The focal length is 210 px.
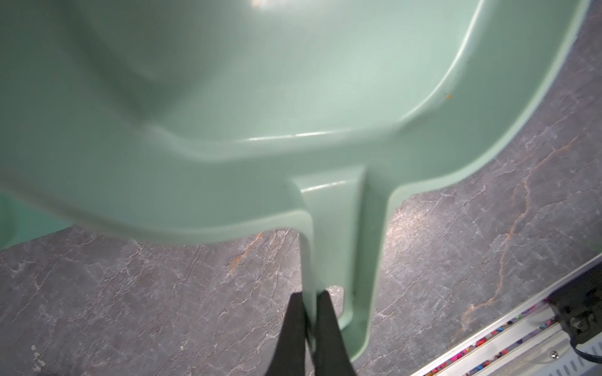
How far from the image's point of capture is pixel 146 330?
273 mm

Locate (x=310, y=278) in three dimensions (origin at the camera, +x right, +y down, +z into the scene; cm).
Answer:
(0.2, 2.9, 7.0)

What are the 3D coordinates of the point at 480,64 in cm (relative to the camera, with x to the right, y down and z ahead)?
(5.8, -3.7, 6.9)

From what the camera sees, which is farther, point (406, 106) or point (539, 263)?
point (539, 263)

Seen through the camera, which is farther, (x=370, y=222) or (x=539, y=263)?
(x=539, y=263)

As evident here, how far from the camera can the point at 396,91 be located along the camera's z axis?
0.072 metres

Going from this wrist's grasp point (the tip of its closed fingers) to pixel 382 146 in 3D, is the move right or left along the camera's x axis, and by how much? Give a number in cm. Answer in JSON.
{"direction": "right", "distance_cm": 2.8}

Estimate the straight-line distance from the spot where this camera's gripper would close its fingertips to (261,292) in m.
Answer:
0.199

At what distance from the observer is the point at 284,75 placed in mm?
60

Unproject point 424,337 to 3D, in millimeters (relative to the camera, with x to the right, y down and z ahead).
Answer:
(158, 188, 278)

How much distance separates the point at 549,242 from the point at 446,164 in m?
0.343

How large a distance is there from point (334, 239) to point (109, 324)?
0.361 meters

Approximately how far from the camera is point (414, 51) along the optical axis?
0.217 feet

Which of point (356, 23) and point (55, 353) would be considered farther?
point (55, 353)

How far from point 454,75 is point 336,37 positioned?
45mm

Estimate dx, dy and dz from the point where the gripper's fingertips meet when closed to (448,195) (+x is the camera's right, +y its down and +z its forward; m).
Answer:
(0.178, -0.040, 0.166)

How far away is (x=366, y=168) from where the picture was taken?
67 millimetres

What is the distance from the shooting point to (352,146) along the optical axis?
0.238ft

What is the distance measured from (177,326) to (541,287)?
47.6cm

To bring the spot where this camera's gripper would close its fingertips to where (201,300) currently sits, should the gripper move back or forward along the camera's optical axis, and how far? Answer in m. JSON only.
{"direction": "forward", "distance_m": 0.176}

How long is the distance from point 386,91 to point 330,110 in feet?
0.065

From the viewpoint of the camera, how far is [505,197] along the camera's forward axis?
26.2cm

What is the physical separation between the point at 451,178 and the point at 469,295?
30.0cm

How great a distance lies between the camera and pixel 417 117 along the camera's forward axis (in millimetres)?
76

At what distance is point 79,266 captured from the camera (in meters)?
0.264
